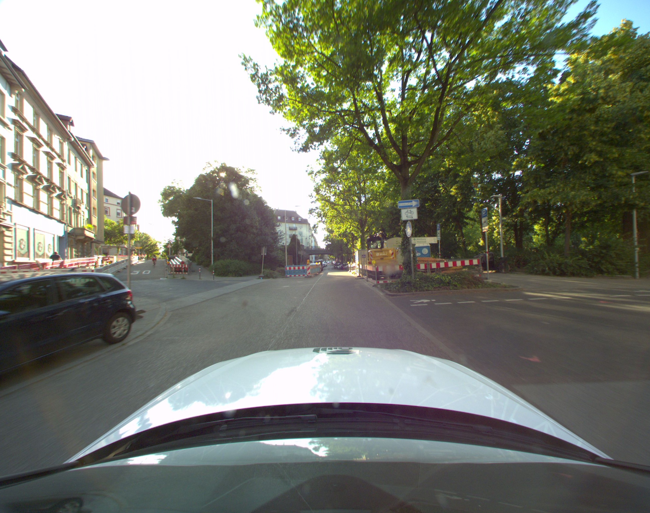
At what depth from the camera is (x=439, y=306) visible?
6862mm

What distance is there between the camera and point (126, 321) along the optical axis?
16.4 feet

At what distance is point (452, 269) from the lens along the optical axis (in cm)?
1250

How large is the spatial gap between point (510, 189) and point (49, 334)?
21514 mm

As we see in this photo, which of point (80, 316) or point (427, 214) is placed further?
point (427, 214)

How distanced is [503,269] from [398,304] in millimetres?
10922

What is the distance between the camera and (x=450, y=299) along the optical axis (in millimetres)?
7731

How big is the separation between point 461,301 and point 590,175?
37.2ft

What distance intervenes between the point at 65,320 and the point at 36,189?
100 feet

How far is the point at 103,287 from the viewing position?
5189 mm

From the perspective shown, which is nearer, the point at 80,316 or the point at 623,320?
the point at 80,316

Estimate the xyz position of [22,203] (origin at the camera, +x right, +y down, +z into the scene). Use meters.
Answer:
(-24.87, -4.13, 19.71)

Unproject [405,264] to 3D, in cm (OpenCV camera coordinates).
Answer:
(317, 39, 1012)

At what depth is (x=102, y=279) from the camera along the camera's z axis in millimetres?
4693

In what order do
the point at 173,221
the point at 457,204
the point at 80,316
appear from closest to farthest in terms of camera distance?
the point at 80,316 < the point at 457,204 < the point at 173,221

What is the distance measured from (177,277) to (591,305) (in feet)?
79.4

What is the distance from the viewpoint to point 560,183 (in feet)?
40.4

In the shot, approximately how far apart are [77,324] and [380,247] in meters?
14.0

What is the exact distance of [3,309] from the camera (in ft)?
10.2

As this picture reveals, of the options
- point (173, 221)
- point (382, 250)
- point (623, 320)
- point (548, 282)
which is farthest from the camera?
point (173, 221)

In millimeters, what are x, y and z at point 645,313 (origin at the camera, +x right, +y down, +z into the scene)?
(6859, 1248, 5277)

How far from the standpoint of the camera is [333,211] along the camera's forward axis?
27518 mm

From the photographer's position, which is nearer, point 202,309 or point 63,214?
point 202,309
